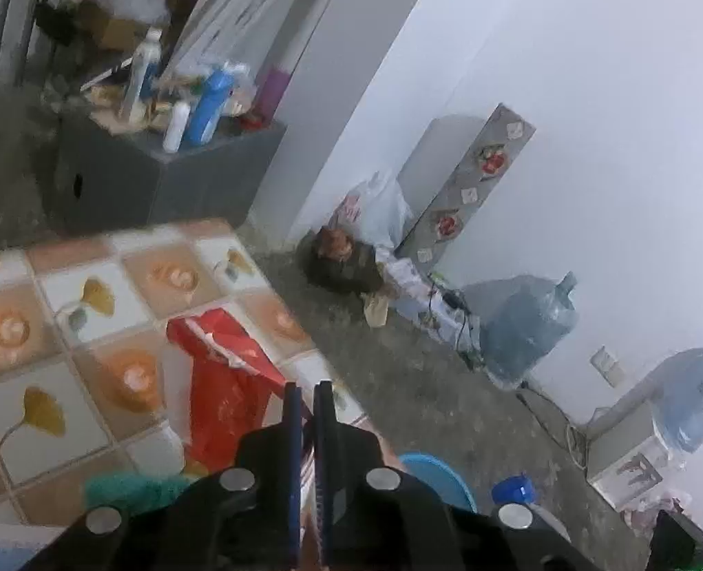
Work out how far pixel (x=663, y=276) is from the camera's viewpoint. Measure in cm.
131.4 cm.
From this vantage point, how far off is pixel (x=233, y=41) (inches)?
43.3 in.
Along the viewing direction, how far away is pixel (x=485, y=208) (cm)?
161.6 cm.
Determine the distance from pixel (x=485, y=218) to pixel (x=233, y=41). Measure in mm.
1124 mm.
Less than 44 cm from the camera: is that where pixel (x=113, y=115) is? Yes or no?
No.
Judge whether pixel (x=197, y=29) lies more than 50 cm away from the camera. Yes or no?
Yes.
